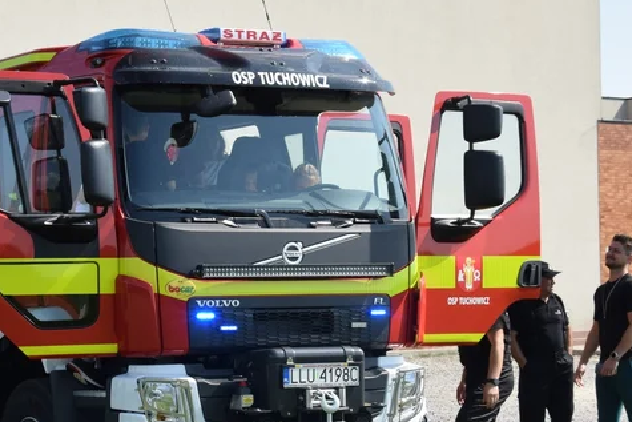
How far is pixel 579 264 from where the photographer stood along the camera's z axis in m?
34.4

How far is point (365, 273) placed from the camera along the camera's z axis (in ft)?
32.8

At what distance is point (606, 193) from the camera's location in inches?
1406

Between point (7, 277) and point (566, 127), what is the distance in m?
26.0

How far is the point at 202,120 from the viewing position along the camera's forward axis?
983 centimetres

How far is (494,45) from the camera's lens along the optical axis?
33232 mm

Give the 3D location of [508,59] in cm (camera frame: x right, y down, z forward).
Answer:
(390, -307, 3352)

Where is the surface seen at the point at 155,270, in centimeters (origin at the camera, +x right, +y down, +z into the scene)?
(-93, 34, 941)

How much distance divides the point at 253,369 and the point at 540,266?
9.31ft

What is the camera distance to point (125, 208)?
9528mm

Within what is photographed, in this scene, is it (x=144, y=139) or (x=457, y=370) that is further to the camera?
(x=457, y=370)

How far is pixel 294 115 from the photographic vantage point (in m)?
10.2

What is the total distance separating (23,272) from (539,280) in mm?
3743

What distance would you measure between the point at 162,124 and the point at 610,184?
27077mm

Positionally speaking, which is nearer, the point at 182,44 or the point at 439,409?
the point at 182,44

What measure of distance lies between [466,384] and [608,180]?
992 inches

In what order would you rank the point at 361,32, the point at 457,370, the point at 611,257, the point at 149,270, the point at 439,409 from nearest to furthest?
the point at 149,270, the point at 611,257, the point at 439,409, the point at 457,370, the point at 361,32

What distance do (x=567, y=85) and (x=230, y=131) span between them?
25282mm

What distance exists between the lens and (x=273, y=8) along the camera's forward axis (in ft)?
96.1

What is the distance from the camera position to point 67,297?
375 inches

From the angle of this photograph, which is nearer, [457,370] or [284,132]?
[284,132]

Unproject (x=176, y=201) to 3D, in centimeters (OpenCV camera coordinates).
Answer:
(-82, -5, 960)

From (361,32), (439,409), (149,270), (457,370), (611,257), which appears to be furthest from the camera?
(361,32)
